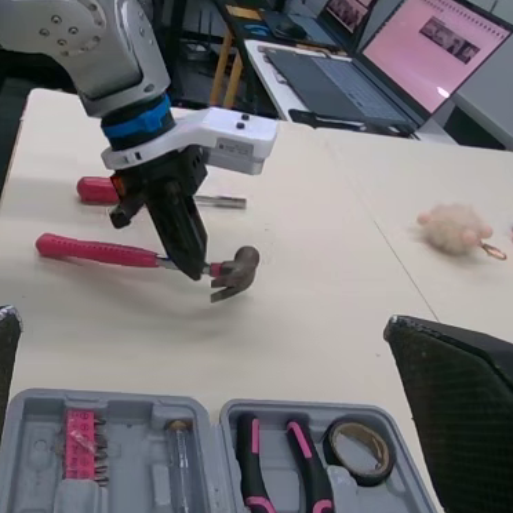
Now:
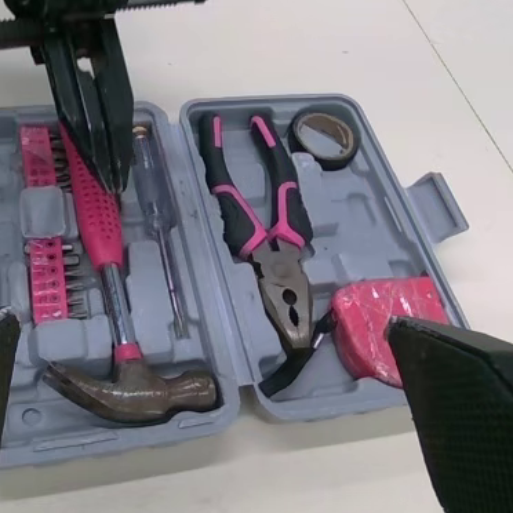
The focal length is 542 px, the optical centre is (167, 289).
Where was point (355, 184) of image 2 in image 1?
[391, 504]
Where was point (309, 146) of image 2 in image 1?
[344, 459]
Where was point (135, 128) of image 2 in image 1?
[175, 423]
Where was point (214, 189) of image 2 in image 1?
[248, 500]
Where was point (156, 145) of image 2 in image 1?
[194, 445]
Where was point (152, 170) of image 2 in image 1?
[187, 471]
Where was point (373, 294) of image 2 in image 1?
out of view
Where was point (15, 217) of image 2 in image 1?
[48, 507]
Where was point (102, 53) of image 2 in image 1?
moved
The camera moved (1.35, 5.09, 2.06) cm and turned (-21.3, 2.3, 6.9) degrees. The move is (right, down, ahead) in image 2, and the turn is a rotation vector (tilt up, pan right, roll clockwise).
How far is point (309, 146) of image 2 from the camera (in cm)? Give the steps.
Same point in image 1: (344, 459)
Lens distortion: small
Without the rotation = (344, 459) rotated by (21.3, -2.3, -6.9) degrees = (320, 232)
Shift in y = 232 − 146 = 86 px
Pixels from centre = 232 − 289 = -57 px
Depth = (focal length × move down − pixels from centre × move ahead) / shift = (542 × 5.09 − (-57) × 2.06) / 86 = (2758.78 − (-117.42)) / 86 = 2876.2 / 86 = 33.4 cm
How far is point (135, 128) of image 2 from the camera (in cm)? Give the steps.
Same point in image 1: (175, 423)
Lens distortion: small
Without the rotation = (175, 423) rotated by (21.3, -2.3, -6.9) degrees = (157, 218)
Shift in y = 218 − 128 = 90 px
Pixels from centre = 218 − 289 = -71 px
Depth = (focal length × move down − pixels from centre × move ahead) / shift = (542 × 5.09 − (-71) × 2.06) / 90 = (2758.78 − (-146.26)) / 90 = 2905.04 / 90 = 32.3 cm
